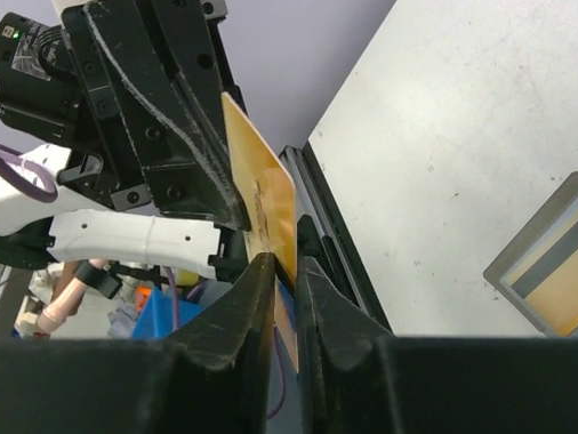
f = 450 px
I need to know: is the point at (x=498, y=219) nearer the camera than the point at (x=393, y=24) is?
yes
